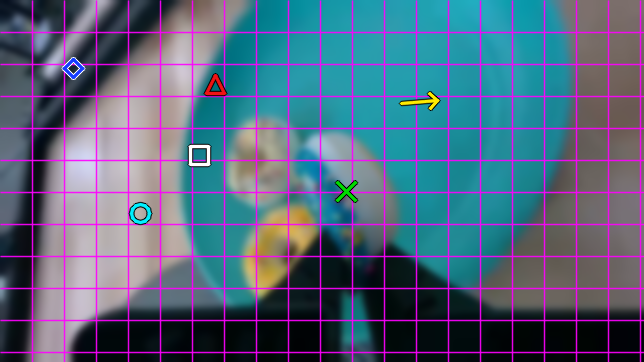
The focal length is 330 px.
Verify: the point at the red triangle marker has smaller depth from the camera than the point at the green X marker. no
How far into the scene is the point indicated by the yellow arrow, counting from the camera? The distance between the lens and the point indicated by the yellow arrow is 14.3 cm.
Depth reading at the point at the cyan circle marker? The depth of the point at the cyan circle marker is 26.8 cm.
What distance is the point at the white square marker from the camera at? The z-distance from the camera to the point at the white square marker is 20.6 cm.
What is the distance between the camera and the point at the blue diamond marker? The camera sees the point at the blue diamond marker at a depth of 40.6 cm.
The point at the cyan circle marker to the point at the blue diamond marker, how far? The vector from the point at the cyan circle marker to the point at the blue diamond marker has a length of 27.4 cm.
